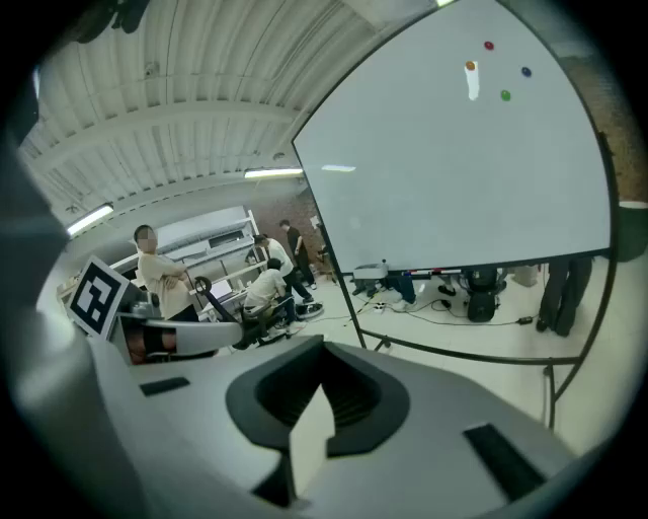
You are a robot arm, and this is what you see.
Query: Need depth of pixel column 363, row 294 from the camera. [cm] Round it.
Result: ~251 cm
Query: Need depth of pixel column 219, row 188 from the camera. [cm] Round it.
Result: ~306 cm
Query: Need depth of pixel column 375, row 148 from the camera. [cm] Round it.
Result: ~51 cm
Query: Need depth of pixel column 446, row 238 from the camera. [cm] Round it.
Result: ~44 cm
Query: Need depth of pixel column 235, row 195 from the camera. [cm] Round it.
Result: ~333 cm
